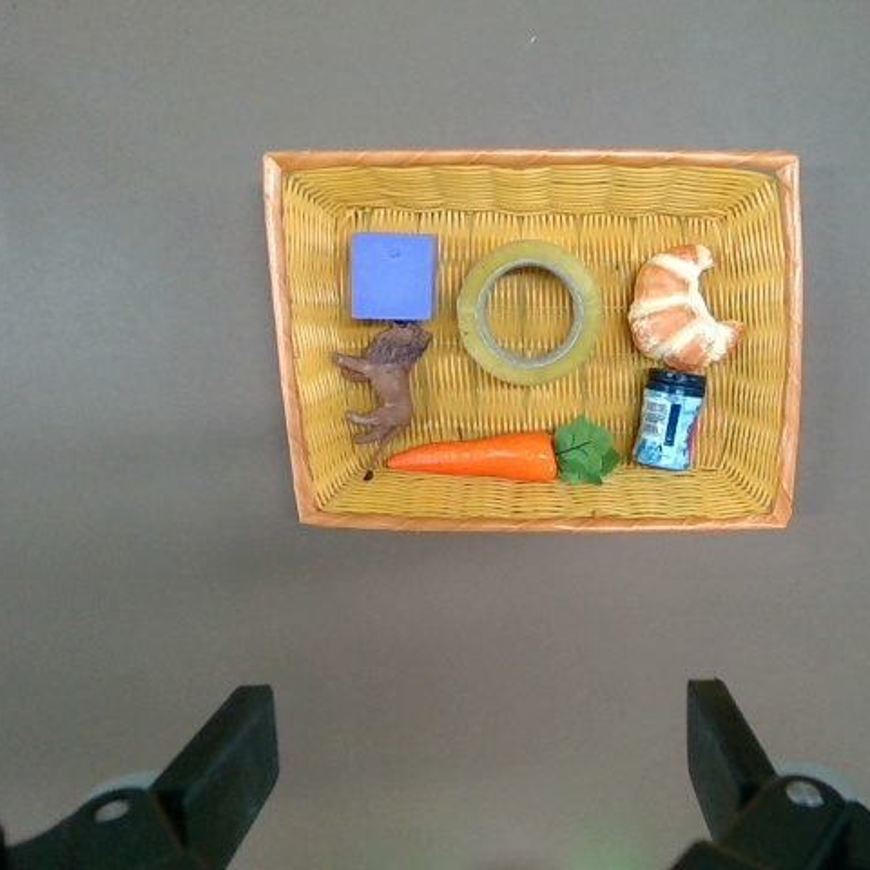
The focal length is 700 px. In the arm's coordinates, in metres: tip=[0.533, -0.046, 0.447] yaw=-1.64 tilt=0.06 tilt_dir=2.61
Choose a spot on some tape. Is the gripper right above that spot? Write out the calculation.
Tape: pixel (519, 370)
Spot straight below the gripper: (525, 420)
Gap right in the image ≈ -0.004 m
Gap up in the image ≈ 0.044 m
Image right, in the arm's axes = (cos(yaw), sin(yaw)) = (cos(-1.64), sin(-1.64)) = (-0.069, -0.998)
Image up, in the arm's axes = (-sin(yaw), cos(yaw)) = (0.998, -0.069)
Move = gap right × image right + gap up × image up = -0.004 × (-0.069, -0.998) + 0.044 × (0.998, -0.069) = (0.044, 0.001) m
Target = tip + move = (0.533, -0.046) + (0.044, 0.001) = (0.577, -0.045) m
Distance to move = √(0.044² + 0.001²) = 0.044 m
Lined up (within 0.02 m)? 0.044 ≥ 0.02, so no
